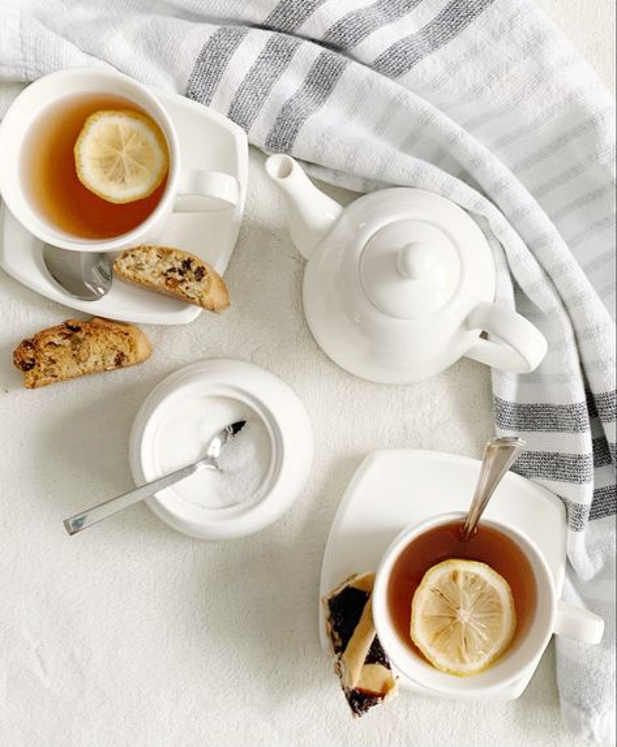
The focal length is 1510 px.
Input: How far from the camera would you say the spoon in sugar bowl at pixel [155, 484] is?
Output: 866 millimetres
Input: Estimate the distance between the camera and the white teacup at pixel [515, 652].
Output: 840 millimetres
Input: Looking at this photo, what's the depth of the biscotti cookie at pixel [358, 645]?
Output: 867 millimetres
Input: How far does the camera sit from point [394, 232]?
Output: 825 millimetres
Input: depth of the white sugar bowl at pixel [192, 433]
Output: 887 millimetres
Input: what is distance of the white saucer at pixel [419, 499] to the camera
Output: 903 millimetres
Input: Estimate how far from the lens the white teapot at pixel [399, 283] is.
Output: 804 millimetres
